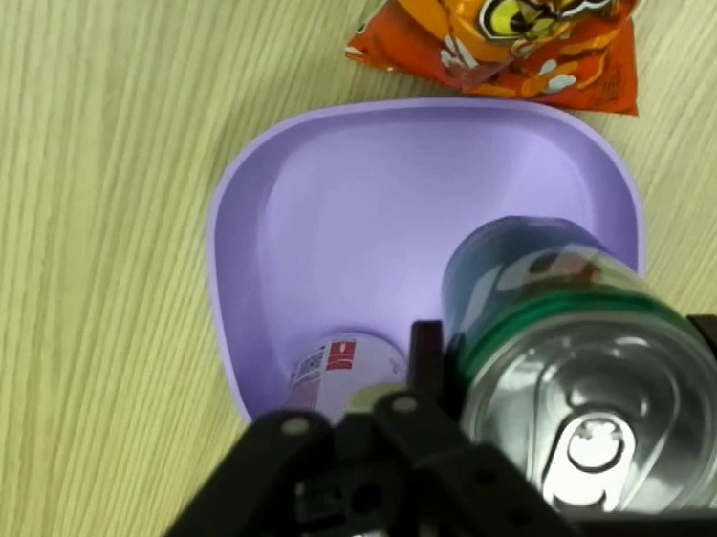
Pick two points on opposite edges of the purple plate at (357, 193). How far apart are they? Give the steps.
True size ≈ 17.4 cm
Opposite edges: (210, 291), (606, 143)
Size in the image = √((606 - 210)² + (291 - 143)²) = 423 px
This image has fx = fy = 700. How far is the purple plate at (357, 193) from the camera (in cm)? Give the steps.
Distance = focal length · true size / size in the image = 700 · 17.4 / 423 = 28.8 cm
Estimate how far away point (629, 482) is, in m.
0.142
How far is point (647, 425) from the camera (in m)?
0.139
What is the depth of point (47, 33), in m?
0.281
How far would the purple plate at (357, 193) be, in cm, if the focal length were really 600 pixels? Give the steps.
Distance = focal length · true size / size in the image = 600 · 17.4 / 423 = 24.7 cm
